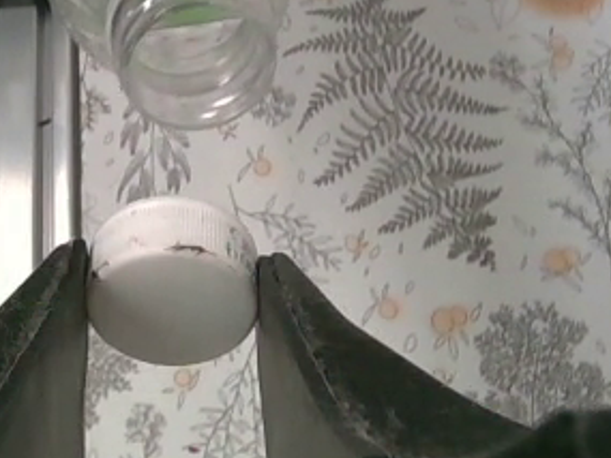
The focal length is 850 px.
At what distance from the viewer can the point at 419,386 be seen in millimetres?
91

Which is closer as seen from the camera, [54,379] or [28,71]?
[54,379]

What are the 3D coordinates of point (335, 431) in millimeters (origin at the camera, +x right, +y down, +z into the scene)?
(2, 18, 78)

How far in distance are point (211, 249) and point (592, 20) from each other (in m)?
0.370

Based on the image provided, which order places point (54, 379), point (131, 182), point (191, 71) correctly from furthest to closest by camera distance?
point (131, 182), point (191, 71), point (54, 379)

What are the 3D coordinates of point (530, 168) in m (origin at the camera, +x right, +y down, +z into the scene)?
(0.105, -0.030, 0.418)

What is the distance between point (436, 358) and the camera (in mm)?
386

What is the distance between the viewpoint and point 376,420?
8.0 centimetres

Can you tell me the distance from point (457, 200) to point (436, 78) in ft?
0.215

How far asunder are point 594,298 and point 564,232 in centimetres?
3.2

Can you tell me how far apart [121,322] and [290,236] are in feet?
0.864

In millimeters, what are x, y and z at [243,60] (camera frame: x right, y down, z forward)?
(-12, -32, 160)

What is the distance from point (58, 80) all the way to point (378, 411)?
37.5 cm

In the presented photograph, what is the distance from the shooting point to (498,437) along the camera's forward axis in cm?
7.6

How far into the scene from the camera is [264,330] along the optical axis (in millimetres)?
140

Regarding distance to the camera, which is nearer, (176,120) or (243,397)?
(176,120)

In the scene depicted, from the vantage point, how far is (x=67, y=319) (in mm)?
117

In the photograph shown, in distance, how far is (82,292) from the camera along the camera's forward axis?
5.21 inches

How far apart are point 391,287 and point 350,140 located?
2.96 inches

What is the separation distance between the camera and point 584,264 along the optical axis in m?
0.404

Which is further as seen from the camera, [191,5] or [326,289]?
[326,289]

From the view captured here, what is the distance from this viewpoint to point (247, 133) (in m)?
0.416

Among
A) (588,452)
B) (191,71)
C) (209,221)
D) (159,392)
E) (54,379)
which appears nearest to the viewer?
(588,452)
